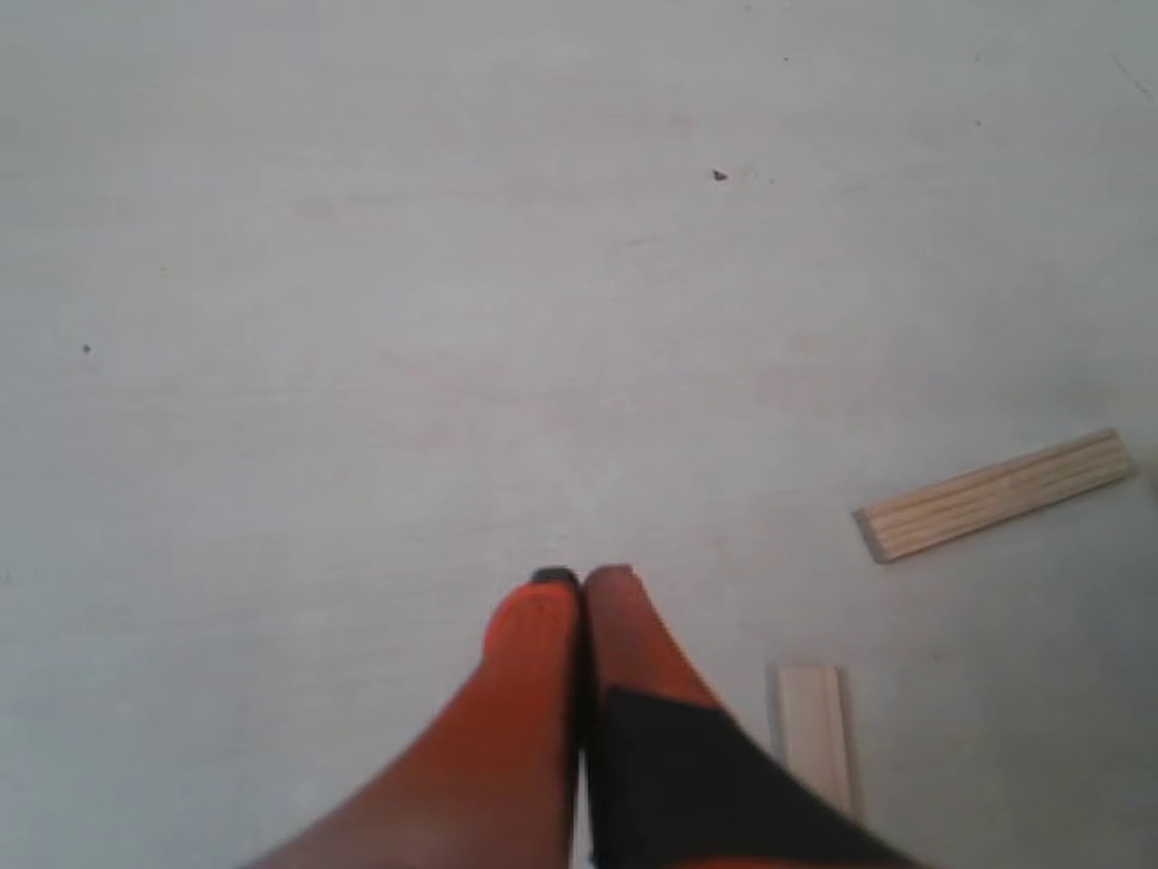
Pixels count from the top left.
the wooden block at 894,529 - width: 2 centimeters
